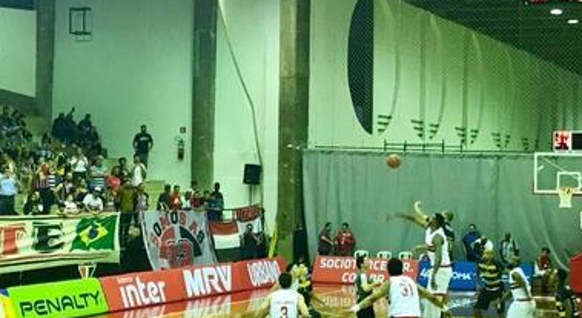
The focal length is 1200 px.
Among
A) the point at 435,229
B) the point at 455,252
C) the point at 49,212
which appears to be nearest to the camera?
the point at 435,229

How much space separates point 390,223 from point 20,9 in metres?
13.9

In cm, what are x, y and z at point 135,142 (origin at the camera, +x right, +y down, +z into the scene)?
(-487, -53, 3777)

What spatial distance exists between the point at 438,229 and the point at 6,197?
13.0 m

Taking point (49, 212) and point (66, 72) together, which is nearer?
point (49, 212)

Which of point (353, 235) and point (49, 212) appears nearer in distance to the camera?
point (49, 212)

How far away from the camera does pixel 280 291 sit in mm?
14924

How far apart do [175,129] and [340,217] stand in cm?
591

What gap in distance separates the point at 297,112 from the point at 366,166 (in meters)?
2.83

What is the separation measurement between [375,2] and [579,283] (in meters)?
11.4

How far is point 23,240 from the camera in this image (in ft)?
87.2

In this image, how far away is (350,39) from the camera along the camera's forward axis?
38.1 metres

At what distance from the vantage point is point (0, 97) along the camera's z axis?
38079mm

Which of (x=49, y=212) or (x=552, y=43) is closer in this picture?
(x=49, y=212)

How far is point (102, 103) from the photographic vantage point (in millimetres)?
39165

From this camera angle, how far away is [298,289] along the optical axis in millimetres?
17115

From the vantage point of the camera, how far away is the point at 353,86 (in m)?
38.3

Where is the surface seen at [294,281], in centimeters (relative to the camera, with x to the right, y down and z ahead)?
(4, 165, 1598)

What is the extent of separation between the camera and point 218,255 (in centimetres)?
3436

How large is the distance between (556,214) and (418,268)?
18.1 ft

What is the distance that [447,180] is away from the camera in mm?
36203

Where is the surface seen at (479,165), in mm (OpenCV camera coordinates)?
(5707, 184, 35967)

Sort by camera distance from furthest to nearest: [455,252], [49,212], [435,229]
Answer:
[455,252], [49,212], [435,229]
